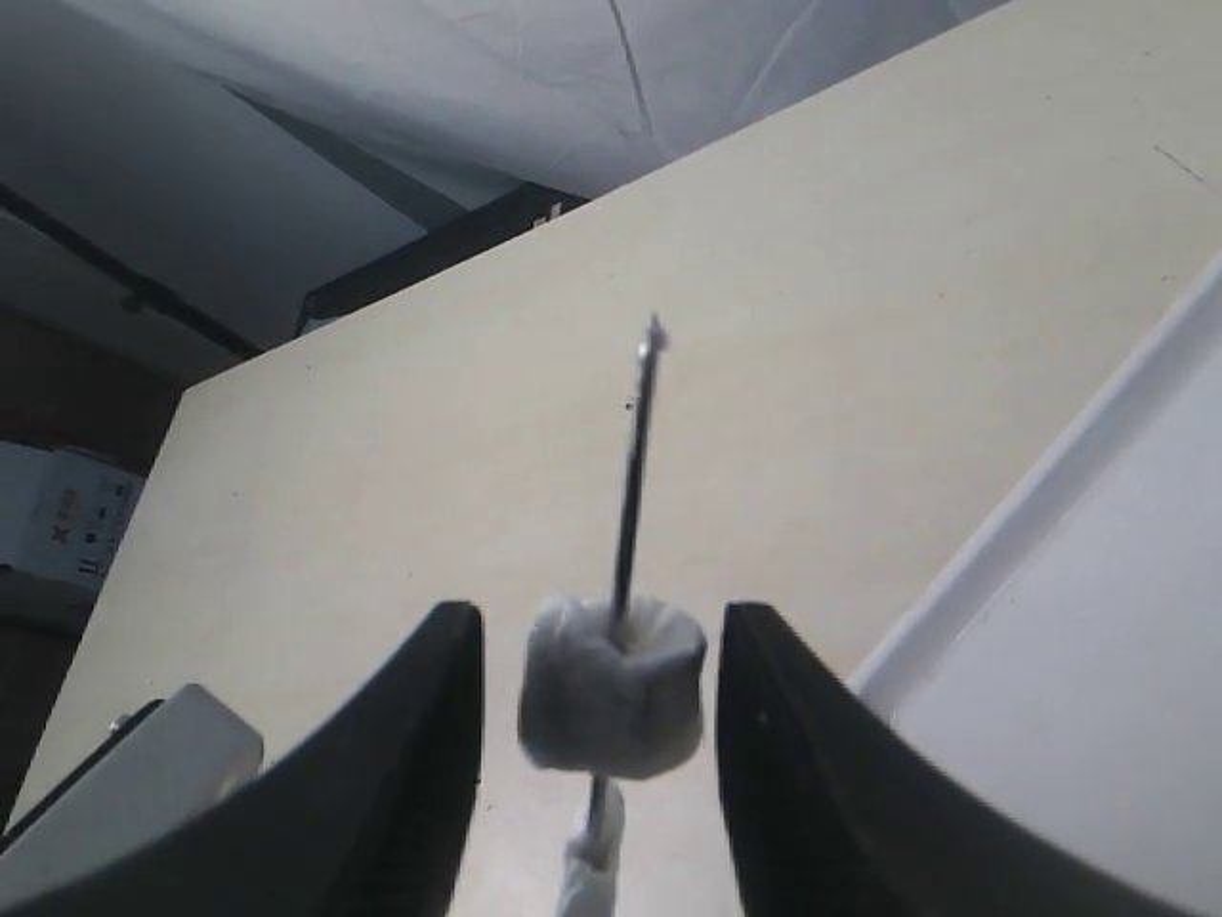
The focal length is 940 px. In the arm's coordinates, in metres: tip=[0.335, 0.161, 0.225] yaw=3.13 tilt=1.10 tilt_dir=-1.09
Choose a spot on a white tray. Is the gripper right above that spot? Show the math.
White tray: at (1054, 669)
Spot straight below the gripper: (630, 677)
Offset right in the image ≈ -0.017 m (measured in the arm's xy plane; from this camera angle, the point appears right of the landing spot)
Offset up in the image ≈ 0.058 m
Image right, in the arm's axes = (cos(yaw), sin(yaw)) = (cos(3.13), sin(3.13)) = (-1.000, 0.012)
Image up, in the arm's axes = (-sin(yaw), cos(yaw)) = (-0.012, -1.000)
Move = offset right × image right + offset up × image up = -0.017 × (-1.000, 0.012) + 0.058 × (-0.012, -1.000) = (0.016, -0.058) m
Goal = tip + move = (0.335, 0.161) + (0.016, -0.058) = (0.351, 0.103) m
Length of the move = √(0.016² + (-0.058)²) = 0.060 m
Lined up (within 0.02 m)? 0.060 ≥ 0.02, so no
